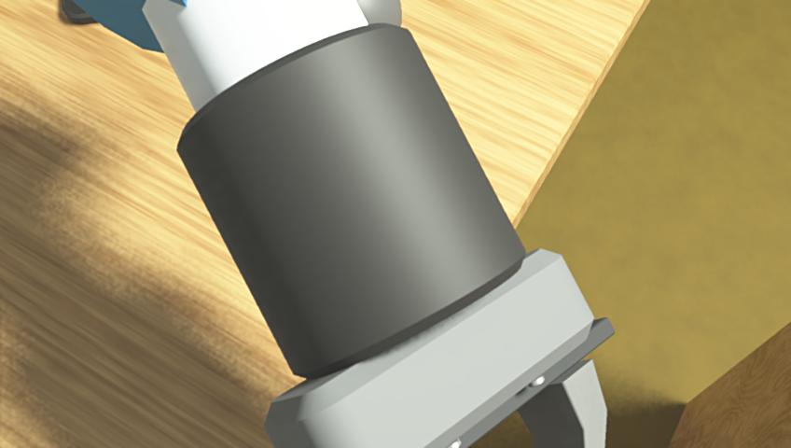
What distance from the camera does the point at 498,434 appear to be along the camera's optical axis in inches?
41.56

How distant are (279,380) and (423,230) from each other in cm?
17.5

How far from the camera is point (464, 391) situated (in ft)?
0.684

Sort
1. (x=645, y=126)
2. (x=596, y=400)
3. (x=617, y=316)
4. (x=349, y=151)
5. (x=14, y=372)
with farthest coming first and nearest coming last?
(x=645, y=126), (x=617, y=316), (x=14, y=372), (x=596, y=400), (x=349, y=151)

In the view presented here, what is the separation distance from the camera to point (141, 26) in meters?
0.233

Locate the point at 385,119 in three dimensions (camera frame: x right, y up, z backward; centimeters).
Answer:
(-0.2, 2.6, -19.8)

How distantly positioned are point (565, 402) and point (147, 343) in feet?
0.649

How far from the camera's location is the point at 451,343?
21.0 centimetres

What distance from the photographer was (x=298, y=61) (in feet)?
0.638

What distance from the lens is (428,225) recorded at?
196 millimetres

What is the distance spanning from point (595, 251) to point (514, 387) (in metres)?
0.989

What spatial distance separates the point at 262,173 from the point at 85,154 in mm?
236

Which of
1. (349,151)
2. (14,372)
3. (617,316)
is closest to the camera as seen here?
(349,151)

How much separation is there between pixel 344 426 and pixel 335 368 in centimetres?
1.7

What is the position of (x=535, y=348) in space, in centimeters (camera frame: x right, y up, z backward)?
(3.9, -3.4, -22.4)

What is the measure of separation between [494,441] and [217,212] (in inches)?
35.57

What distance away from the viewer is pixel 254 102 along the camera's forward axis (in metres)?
0.195

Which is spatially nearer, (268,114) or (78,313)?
(268,114)

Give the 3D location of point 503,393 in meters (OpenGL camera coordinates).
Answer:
(0.029, -0.045, -0.216)

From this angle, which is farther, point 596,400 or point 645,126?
point 645,126

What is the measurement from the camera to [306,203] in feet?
0.638

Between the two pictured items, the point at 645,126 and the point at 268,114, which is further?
the point at 645,126

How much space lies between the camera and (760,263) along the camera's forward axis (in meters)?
1.168
